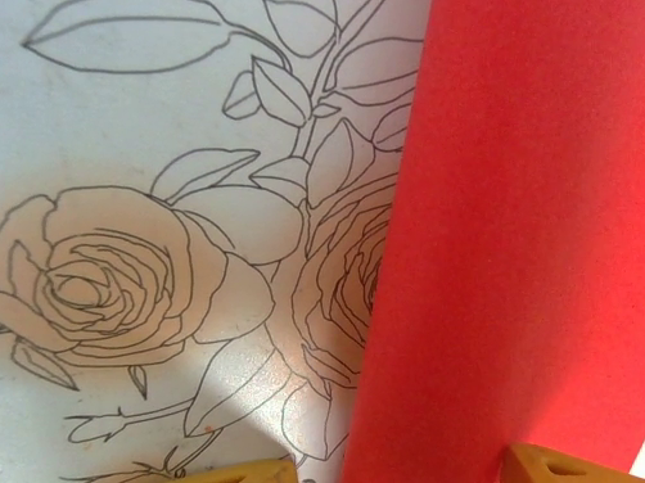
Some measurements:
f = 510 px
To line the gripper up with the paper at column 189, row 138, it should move 3 centimeters to the left and 6 centimeters up.
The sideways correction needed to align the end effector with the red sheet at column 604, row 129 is 3 centimeters to the right.
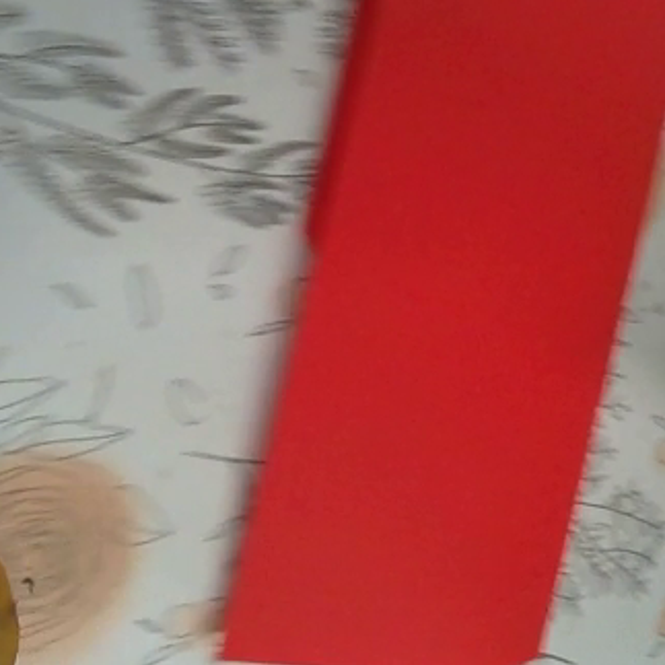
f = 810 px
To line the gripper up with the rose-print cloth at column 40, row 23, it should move 7 centimeters to the left and 5 centimeters up.
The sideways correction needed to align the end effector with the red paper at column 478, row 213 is 2 centimeters to the right.
